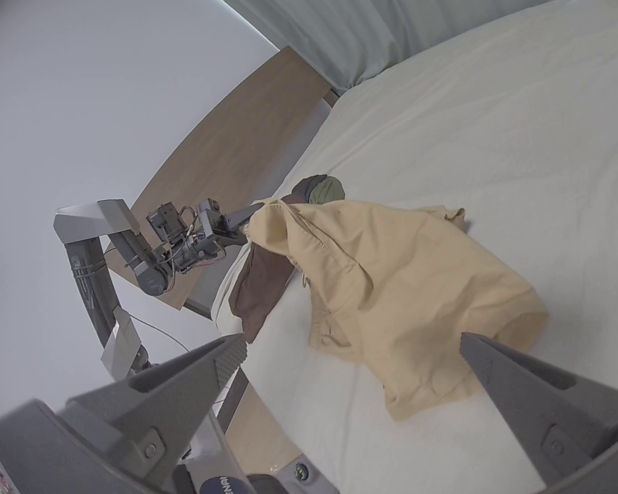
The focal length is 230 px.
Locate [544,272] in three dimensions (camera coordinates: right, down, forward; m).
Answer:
(0.252, 0.037, 0.172)

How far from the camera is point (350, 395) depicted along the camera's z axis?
304 mm

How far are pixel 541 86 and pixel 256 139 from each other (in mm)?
1136

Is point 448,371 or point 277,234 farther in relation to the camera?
point 277,234

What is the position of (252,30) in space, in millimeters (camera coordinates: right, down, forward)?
(-420, -1310, 1078)

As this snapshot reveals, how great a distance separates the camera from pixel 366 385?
29.3 centimetres

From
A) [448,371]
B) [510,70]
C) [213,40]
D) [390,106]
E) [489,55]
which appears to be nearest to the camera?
[448,371]

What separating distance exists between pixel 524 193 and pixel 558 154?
0.288 feet

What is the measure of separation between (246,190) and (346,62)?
93.2cm

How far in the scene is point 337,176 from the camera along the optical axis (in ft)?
2.278

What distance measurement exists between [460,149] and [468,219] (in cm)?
17.2

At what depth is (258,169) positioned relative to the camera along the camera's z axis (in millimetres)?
1100

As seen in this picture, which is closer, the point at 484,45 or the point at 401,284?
the point at 401,284

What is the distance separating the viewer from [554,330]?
0.143 m

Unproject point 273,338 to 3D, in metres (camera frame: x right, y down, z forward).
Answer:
(-0.084, 0.209, 0.524)

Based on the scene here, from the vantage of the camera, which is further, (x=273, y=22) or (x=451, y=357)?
(x=273, y=22)

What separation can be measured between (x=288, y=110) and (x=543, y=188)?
1252 mm

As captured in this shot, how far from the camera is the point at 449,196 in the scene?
32.8 centimetres

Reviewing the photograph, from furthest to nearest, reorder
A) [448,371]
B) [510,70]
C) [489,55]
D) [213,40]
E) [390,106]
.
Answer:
[213,40] > [390,106] > [489,55] > [510,70] > [448,371]

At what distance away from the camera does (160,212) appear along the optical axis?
370mm

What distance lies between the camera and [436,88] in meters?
0.519

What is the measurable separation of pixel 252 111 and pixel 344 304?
1118 mm

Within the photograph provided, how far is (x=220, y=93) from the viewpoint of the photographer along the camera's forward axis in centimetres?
105.6
